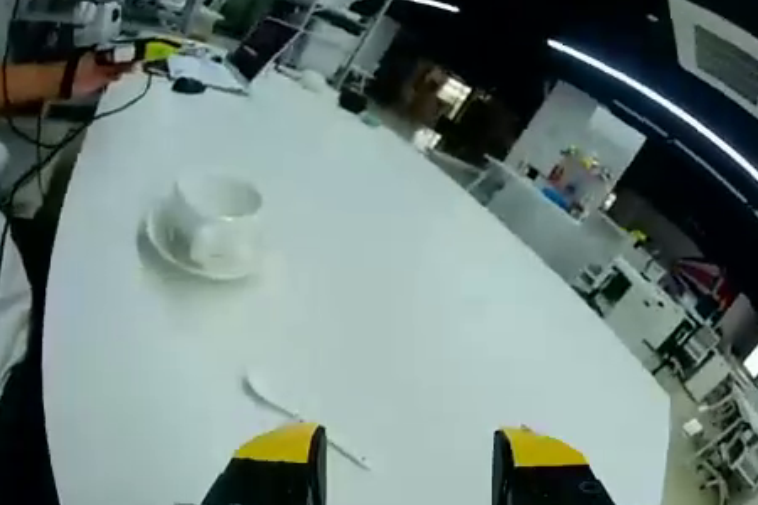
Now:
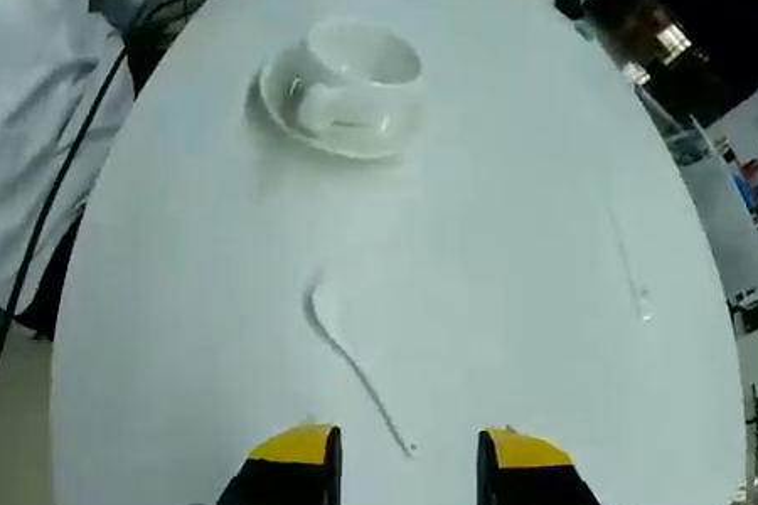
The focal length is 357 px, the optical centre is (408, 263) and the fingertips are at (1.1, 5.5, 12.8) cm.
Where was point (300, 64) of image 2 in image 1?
[177, 214]
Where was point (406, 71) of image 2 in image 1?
[251, 203]
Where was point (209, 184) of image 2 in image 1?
[136, 318]
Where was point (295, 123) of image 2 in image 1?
[187, 260]
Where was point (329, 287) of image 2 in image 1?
[255, 373]
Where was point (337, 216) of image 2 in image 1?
[238, 322]
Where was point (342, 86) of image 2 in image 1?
[211, 225]
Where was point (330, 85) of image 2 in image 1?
[205, 226]
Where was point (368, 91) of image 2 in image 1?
[227, 226]
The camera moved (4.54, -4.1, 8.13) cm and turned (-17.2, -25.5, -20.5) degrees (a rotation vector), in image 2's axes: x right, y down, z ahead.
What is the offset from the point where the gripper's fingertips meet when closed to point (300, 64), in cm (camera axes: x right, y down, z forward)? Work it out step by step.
Match in image 1: (177, 214)
Lens distortion: too large to triangulate
Estimated depth ≈ 23.0 cm
Right of the camera ≈ -8.1 cm
Down from the camera ≈ -15.0 cm
Offset = (right, down, depth) - fingertips = (-8.1, -15.0, 23.0) - (1.1, 5.5, 12.8) = (-9.2, -20.5, 10.2) cm
Would closing now pinch that exact spot? no
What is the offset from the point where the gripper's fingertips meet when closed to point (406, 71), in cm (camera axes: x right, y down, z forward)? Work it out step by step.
Match in image 1: (251, 203)
Lens distortion: too large to triangulate
Estimated depth ≈ 26.7 cm
Right of the camera ≈ -0.1 cm
Down from the camera ≈ -16.1 cm
Offset = (right, down, depth) - fingertips = (-0.1, -16.1, 26.7) - (1.1, 5.5, 12.8) = (-1.2, -21.6, 13.9) cm
Would closing now pinch that exact spot? no
